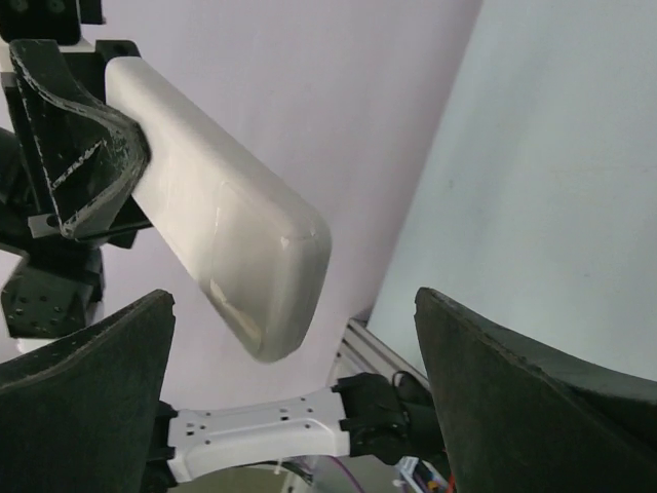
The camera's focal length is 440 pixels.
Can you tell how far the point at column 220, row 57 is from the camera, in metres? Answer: 0.671
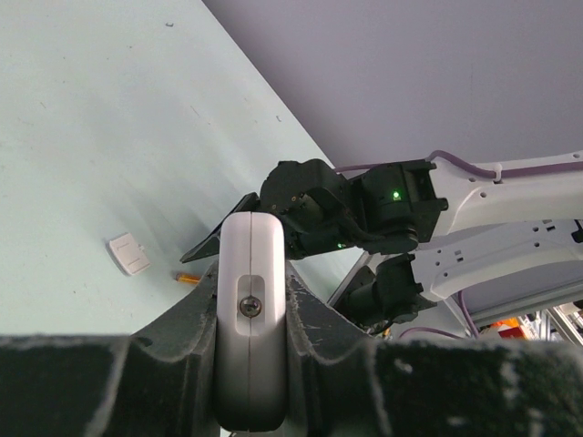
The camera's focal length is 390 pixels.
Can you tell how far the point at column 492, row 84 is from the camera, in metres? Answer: 0.710
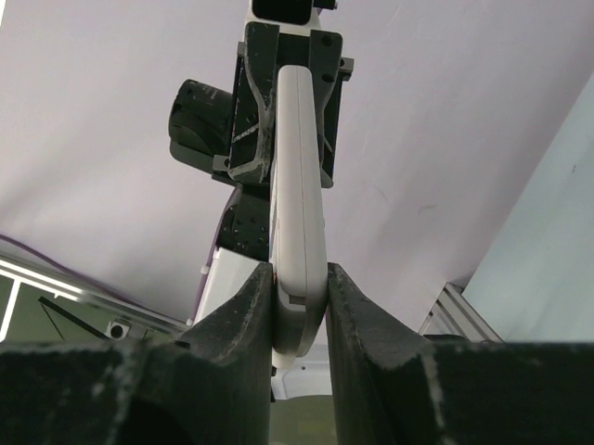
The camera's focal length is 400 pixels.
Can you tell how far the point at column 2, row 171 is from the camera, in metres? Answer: 0.732
